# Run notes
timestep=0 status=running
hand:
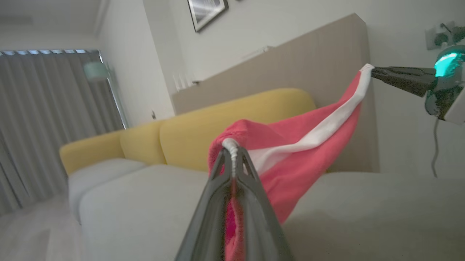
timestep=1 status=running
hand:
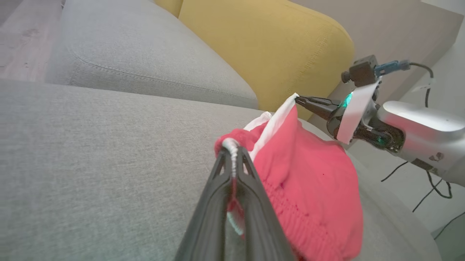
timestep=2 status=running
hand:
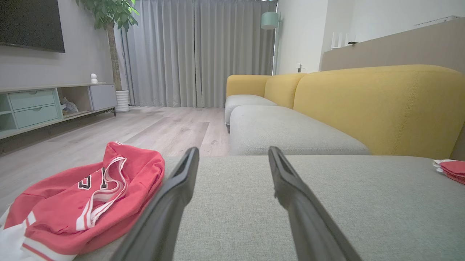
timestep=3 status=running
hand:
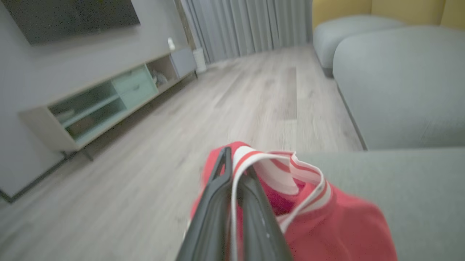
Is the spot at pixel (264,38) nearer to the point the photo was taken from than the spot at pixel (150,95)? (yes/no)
No.
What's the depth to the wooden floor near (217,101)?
Around 174.6 centimeters.
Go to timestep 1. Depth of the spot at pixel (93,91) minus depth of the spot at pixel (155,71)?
Around -19.6 centimeters.
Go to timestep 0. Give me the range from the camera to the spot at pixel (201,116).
Around 100.3 centimeters.
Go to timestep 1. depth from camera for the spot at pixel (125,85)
Around 35.0 centimeters.
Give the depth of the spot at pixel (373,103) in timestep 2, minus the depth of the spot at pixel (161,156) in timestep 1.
61.9 centimeters.
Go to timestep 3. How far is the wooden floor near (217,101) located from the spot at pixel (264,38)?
Around 213.5 centimeters.
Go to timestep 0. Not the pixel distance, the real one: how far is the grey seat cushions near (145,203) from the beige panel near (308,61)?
Around 92.4 centimeters.
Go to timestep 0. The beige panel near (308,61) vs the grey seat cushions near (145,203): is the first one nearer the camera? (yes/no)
No.
